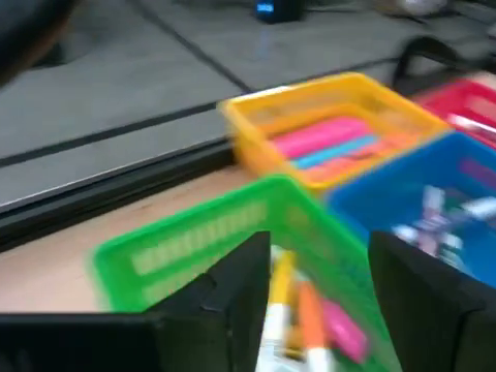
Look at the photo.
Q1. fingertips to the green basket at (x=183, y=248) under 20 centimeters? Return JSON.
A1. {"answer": true}

